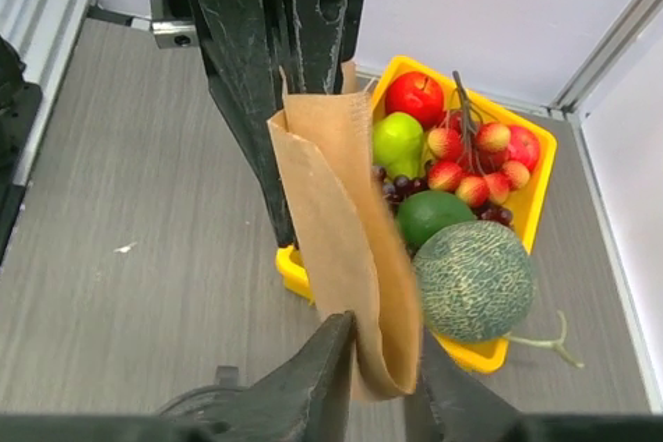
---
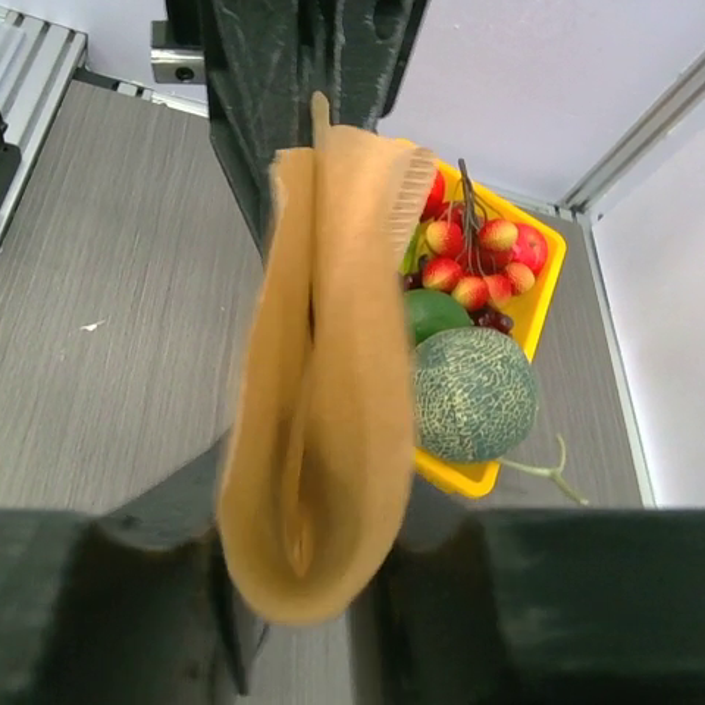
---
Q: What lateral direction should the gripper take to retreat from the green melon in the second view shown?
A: Left
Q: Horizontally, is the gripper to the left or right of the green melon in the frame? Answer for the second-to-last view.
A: Left
